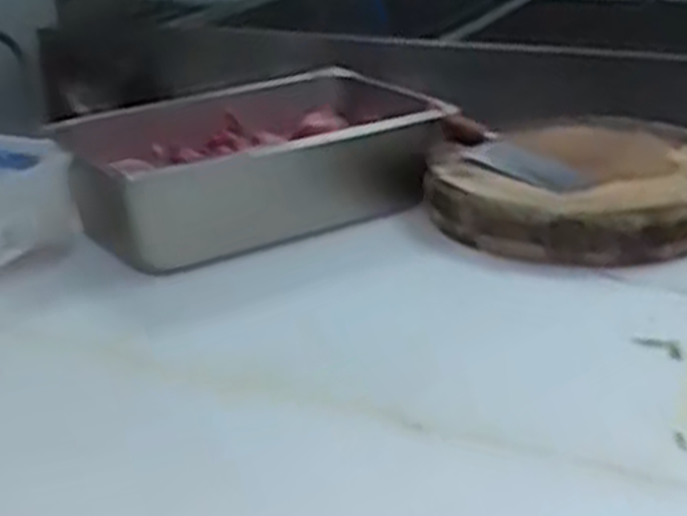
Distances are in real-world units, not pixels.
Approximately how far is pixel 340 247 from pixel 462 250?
166mm

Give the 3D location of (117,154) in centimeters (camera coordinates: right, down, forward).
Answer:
(-33.2, -15.3, 151.7)

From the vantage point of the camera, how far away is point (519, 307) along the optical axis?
3.920 feet

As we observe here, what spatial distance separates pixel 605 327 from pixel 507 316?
0.345 ft

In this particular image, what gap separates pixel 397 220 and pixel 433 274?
0.19m

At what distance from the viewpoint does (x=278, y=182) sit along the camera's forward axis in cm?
135.7

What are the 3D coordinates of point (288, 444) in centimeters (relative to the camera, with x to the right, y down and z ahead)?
(-5.1, 17.2, 95.2)

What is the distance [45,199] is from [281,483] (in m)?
0.60

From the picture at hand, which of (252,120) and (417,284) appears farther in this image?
(252,120)

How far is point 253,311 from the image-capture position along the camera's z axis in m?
1.15

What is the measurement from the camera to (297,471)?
3.009ft

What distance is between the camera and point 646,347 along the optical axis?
3.659 feet

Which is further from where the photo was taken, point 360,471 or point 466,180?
point 466,180

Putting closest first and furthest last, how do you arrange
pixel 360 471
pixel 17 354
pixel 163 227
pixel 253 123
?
1. pixel 360 471
2. pixel 17 354
3. pixel 163 227
4. pixel 253 123

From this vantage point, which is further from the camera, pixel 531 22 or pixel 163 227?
pixel 531 22

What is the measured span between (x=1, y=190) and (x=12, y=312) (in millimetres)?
207

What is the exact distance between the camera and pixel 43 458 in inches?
42.19

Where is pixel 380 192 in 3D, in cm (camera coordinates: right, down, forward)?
(5.2, -9.2, 148.0)

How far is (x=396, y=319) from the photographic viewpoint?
114.9 centimetres

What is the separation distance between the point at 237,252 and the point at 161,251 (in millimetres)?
102

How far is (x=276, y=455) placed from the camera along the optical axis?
949 mm

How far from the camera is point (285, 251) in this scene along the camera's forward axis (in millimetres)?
1386

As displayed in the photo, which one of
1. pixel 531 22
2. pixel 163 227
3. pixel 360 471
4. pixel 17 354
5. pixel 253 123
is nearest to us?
pixel 360 471
